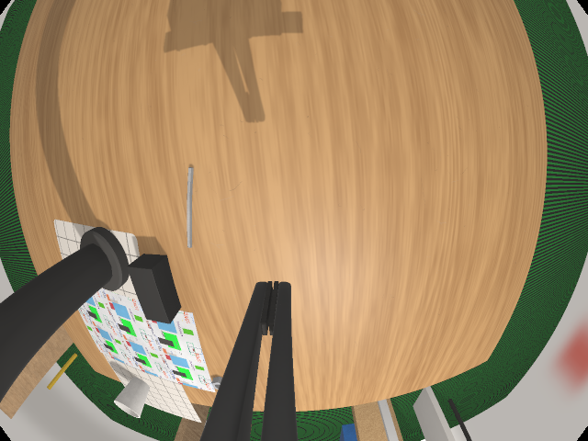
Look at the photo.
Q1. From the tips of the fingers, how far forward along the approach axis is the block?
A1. 3.3 inches.

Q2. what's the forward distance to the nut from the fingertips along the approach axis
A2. 4.0 inches.

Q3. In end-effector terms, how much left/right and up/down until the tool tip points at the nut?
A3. 4.7 inches left, 11.1 inches down.

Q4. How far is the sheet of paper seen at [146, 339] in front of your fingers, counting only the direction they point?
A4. 4.6 inches.

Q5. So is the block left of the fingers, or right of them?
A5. Left.

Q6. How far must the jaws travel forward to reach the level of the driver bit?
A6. 4.6 inches.

